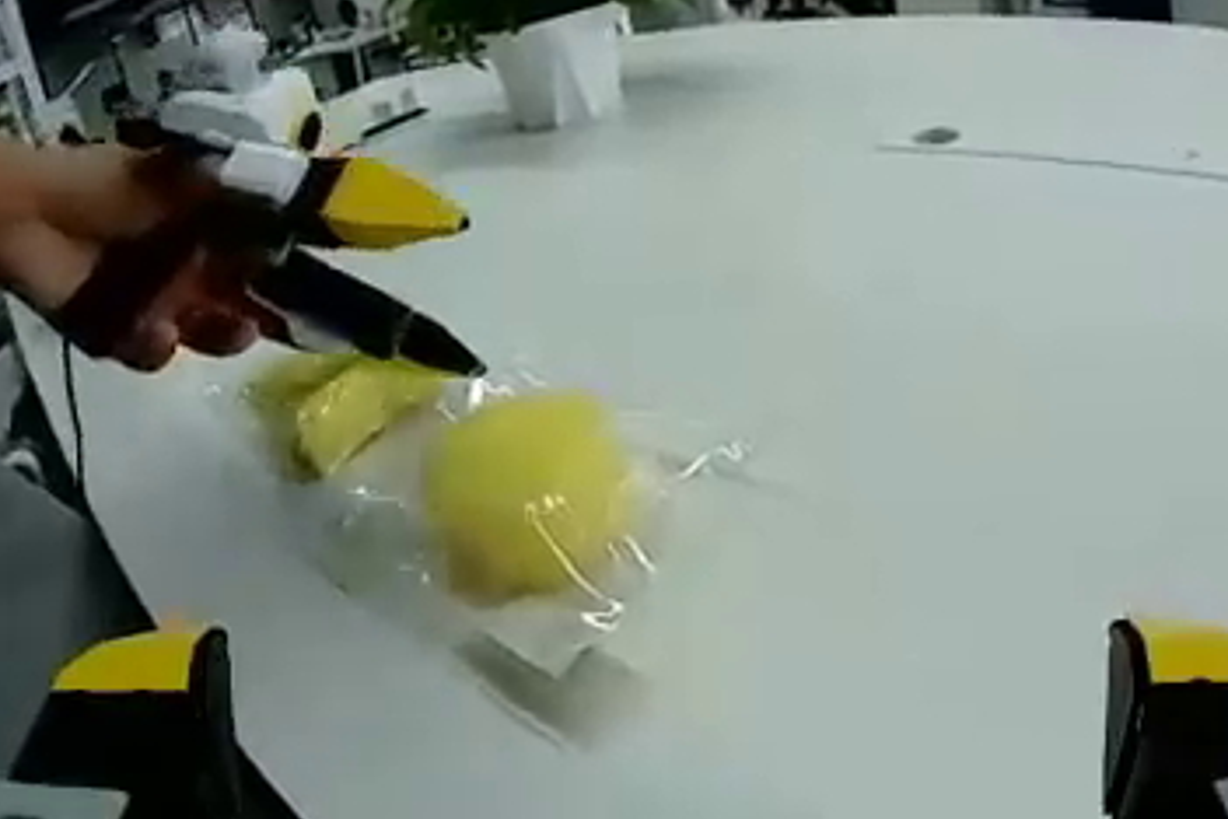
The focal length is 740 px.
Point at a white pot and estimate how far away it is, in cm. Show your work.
Location: (561, 64)
Endpoints: (505, 87), (617, 57)
Size in the image = sqrt((617 - 505)^2 + (87 - 57)^2) = 116 px
Real size ≈ 13.4 cm
Depth = focal length * real size / size in the image = 740 * 13.4 / 116 = 85.5 cm
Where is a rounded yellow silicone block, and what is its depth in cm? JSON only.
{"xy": [530, 484], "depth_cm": 24.7}
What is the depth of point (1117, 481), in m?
0.233
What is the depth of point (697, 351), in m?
0.372
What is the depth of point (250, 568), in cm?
28.8
